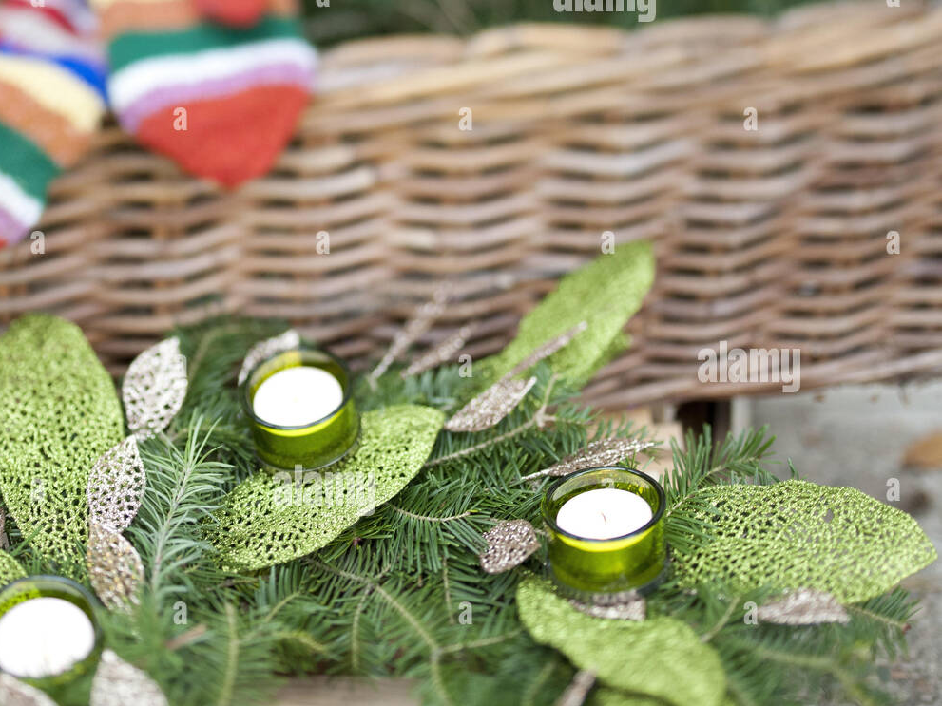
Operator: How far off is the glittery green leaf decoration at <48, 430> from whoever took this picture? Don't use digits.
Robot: Seventy centimetres.
